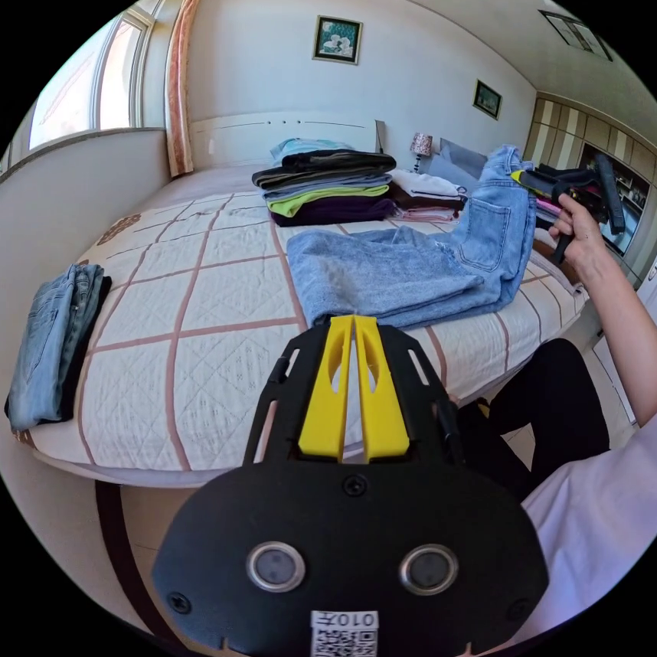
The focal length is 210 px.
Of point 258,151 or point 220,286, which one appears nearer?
point 220,286

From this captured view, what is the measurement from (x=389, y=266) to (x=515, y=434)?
1059 millimetres

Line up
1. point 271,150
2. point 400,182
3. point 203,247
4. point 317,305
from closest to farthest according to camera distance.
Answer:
point 317,305 < point 203,247 < point 400,182 < point 271,150

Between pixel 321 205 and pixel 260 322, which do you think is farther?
pixel 321 205

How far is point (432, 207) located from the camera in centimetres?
64.7

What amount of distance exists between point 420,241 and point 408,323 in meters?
0.299

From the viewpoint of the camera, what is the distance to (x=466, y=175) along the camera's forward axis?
1480mm

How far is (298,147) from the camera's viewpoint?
1.383 meters

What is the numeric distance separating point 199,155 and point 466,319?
240.6 cm

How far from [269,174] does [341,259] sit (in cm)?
43.0

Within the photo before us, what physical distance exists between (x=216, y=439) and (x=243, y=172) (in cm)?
171.5

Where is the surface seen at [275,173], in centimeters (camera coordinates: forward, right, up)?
(54.0, -17.1, 46.5)

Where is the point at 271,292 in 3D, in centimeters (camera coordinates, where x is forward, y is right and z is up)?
(35.0, -9.6, 6.0)

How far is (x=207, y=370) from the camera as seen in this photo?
25.1 centimetres

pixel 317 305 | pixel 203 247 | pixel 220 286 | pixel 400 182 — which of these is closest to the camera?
pixel 317 305

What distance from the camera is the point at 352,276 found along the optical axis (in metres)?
0.349

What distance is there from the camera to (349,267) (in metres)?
0.365

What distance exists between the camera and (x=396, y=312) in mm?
309

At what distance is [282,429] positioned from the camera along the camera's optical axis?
68 millimetres

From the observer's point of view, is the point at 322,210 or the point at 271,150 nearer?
the point at 322,210

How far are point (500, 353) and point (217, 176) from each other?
5.986 ft

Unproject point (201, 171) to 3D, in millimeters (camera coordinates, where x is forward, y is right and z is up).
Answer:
(1391, -1156, 1345)

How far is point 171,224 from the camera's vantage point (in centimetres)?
58.6
